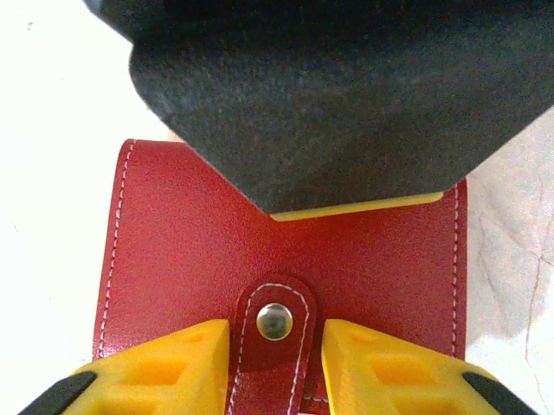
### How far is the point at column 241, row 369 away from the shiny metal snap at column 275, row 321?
Estimated: 1.6 cm.

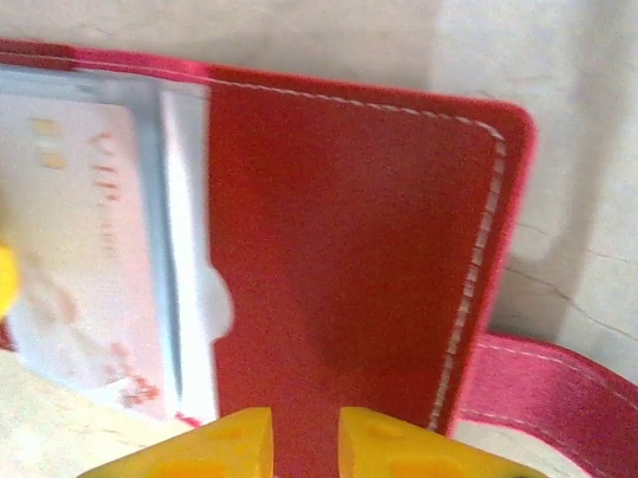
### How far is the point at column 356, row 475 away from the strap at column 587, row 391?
Estimated: 4.9 cm.

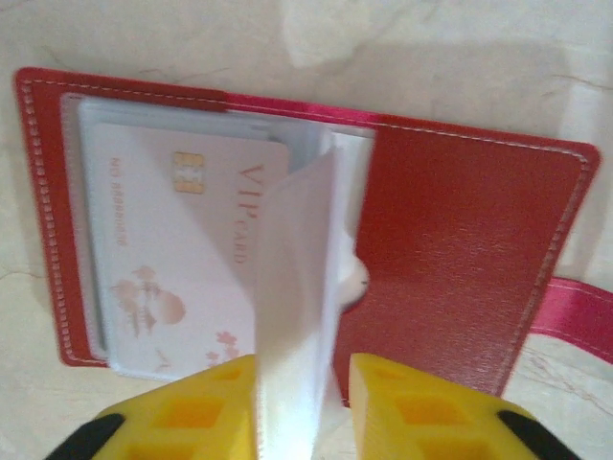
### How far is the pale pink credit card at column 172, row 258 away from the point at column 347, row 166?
Estimated: 6.0 cm.

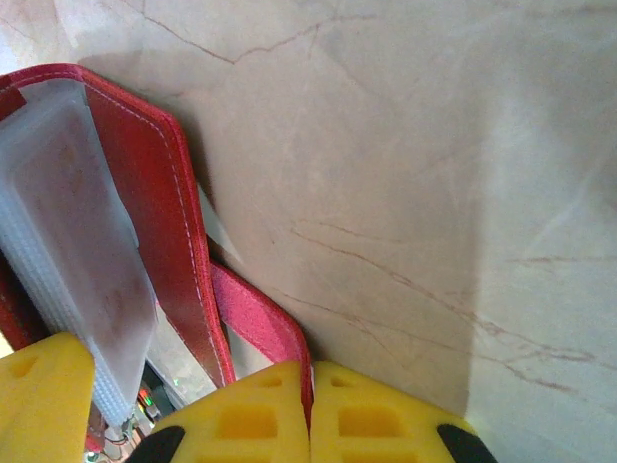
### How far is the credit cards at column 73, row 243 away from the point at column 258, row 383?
Estimated: 6.1 cm.

